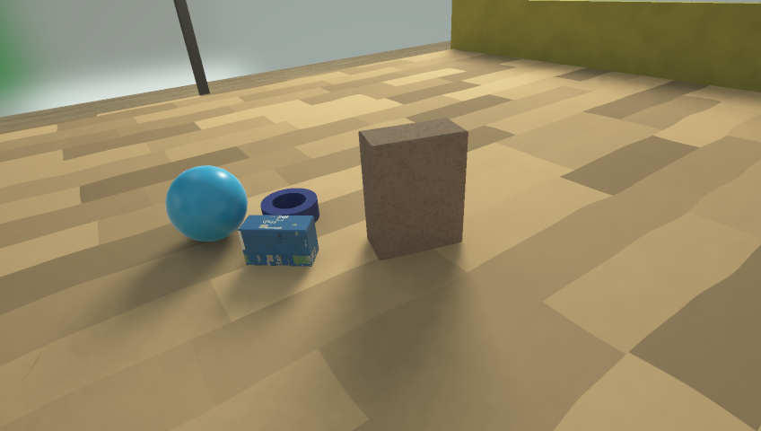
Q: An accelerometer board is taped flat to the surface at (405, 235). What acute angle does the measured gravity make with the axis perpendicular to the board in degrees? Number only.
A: 90
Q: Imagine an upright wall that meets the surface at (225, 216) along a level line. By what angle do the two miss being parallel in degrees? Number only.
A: 2
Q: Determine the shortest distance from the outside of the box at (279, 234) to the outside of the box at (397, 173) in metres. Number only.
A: 0.04
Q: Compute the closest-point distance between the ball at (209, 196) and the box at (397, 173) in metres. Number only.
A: 0.11
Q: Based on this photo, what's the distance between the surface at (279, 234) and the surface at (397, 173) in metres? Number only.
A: 0.10
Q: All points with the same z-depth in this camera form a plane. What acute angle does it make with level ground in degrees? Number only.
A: 60
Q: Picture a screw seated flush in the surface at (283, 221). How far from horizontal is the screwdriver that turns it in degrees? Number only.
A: 90
